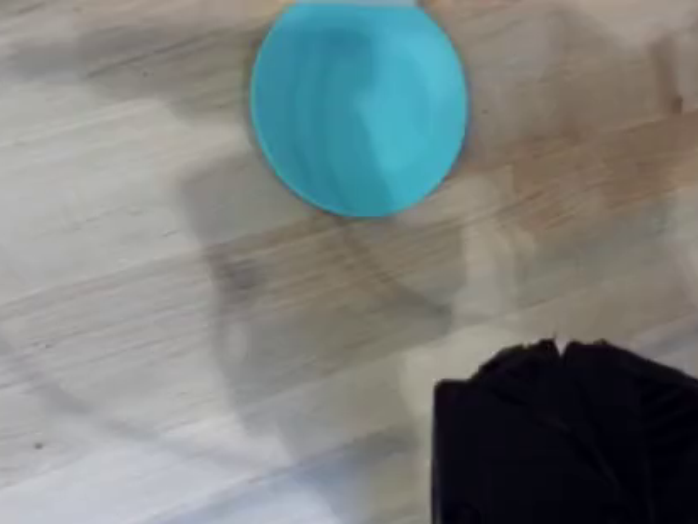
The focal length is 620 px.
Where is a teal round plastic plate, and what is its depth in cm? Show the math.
Location: (359, 76)
Edge pixels: (252, 109), (467, 109)
Size in the image = 467 - 252 = 215 px
Actual size ≈ 11.4 cm
Depth = focal length × actual size / size in the image = 620 × 11.4 / 215 = 32.9 cm
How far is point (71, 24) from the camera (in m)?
0.281
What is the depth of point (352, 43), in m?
0.313
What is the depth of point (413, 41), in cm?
32.1
